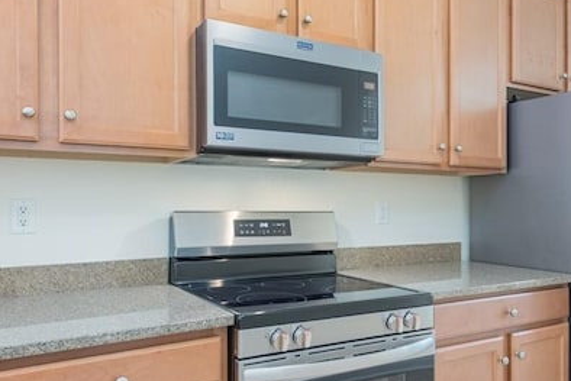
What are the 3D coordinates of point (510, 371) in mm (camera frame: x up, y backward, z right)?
(-716, -1998, 891)

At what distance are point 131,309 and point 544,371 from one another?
1681 millimetres

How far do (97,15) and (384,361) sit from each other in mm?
1382

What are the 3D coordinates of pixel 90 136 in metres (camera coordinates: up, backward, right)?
(0.16, -1.55, -0.58)

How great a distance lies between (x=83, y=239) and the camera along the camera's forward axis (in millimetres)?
1810

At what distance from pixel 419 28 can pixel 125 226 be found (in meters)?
1.45

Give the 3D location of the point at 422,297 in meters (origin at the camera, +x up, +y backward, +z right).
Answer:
(-0.36, -1.70, 0.46)

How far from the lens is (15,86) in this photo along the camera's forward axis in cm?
146

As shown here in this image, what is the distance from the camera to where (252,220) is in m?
2.05

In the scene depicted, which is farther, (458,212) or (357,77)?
(458,212)

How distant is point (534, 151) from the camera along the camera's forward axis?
2369 mm

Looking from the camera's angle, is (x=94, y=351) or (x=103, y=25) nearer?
(x=94, y=351)

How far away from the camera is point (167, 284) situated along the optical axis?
1889mm

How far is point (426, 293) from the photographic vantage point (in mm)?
1718

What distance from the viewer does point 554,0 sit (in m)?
2.63

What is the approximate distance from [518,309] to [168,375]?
4.58ft

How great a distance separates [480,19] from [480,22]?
0.5 inches

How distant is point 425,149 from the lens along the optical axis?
2.19 m

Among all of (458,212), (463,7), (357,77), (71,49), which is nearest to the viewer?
(71,49)

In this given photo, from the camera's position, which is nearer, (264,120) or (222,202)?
(264,120)

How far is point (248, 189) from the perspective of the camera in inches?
84.1

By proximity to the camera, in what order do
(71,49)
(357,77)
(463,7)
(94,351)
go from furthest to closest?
(463,7)
(357,77)
(71,49)
(94,351)

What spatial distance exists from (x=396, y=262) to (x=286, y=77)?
1.15 m
